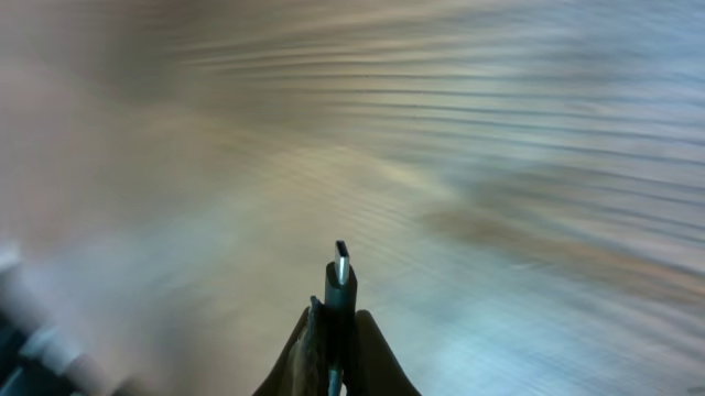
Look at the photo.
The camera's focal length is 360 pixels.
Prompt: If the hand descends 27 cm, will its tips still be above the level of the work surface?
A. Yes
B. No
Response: B.

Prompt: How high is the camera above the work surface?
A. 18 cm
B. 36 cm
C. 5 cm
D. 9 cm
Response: A.

